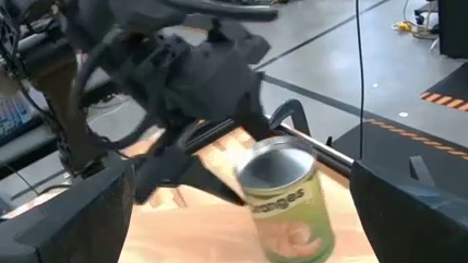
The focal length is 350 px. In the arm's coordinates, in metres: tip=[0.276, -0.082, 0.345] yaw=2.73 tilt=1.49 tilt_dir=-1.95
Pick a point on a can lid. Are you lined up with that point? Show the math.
Can lid: pixel (278, 163)
Spot straight below the gripper: below the picture
Error right in the picture ≈ 0.007 m
Error up in the picture ≈ 0.162 m
Picture right, in the arm's axes = (cos(yaw), sin(yaw)) = (cos(2.73), sin(2.73)) = (-0.916, 0.400)
Picture up, in the arm's axes = (-sin(yaw), cos(yaw)) = (-0.400, -0.916)
Move = error right × picture right + error up × picture up = 0.007 × (-0.916, 0.400) + 0.162 × (-0.400, -0.916) = (-0.071, -0.146) m
New position = tip + move = (0.276, -0.082) + (-0.071, -0.146) = (0.205, -0.228) m
Distance to move = √((-0.071)² + (-0.146)²) = 0.162 m
Lined up (within 0.02 m)? 0.162 ≥ 0.02, so no
